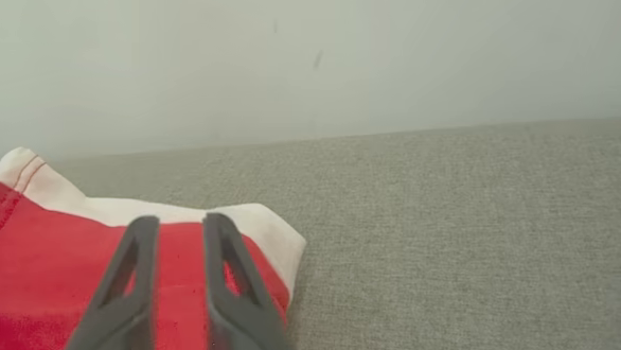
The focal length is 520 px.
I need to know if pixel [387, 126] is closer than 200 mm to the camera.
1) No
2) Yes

1

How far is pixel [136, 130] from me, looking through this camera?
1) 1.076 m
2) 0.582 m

2

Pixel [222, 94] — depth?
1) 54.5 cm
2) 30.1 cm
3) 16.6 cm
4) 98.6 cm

1

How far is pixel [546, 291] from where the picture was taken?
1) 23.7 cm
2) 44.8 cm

1

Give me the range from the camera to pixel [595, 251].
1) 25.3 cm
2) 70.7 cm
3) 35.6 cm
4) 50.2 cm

1

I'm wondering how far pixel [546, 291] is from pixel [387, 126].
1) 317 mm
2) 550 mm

1

